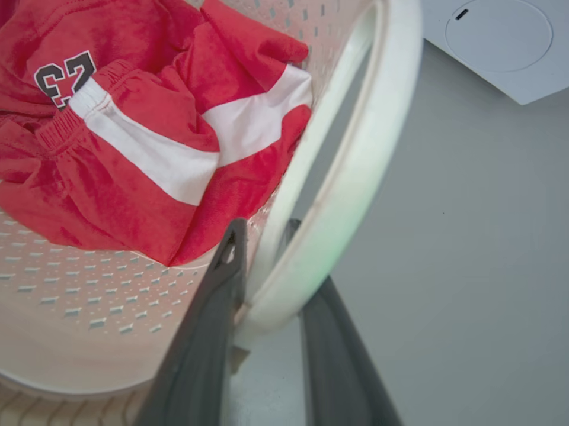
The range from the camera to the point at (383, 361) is 0.392 m.
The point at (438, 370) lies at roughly 0.405 m from the camera.
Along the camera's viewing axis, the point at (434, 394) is 0.402 m out.
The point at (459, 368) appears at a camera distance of 0.410 m.
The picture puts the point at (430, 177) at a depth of 0.415 m.
